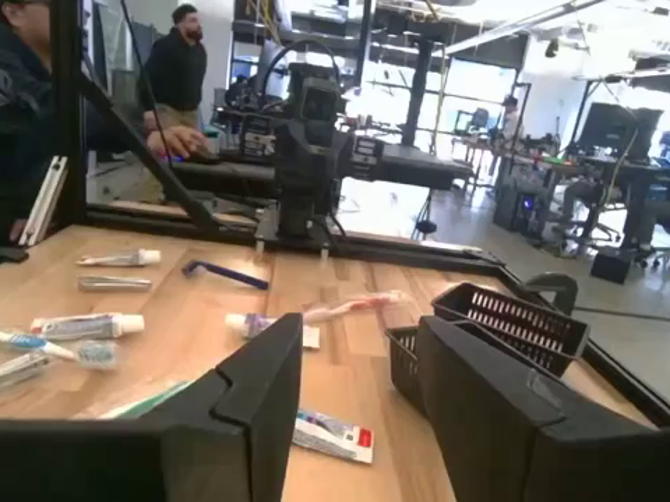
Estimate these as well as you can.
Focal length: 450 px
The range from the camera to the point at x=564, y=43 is 4201 millimetres.
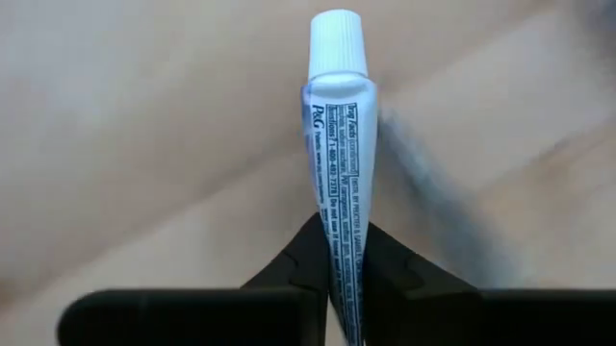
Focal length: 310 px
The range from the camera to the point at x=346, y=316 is 80 millimetres.
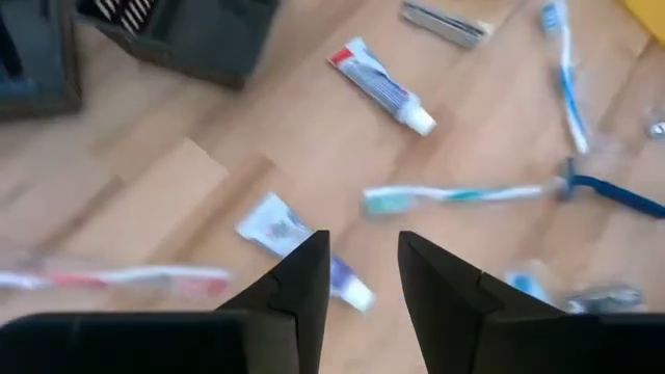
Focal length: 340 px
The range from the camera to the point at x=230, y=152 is 248 millimetres.
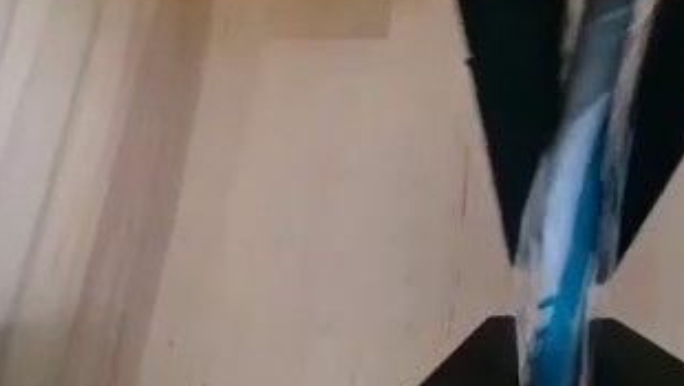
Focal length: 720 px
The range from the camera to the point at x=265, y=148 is 249 millimetres.
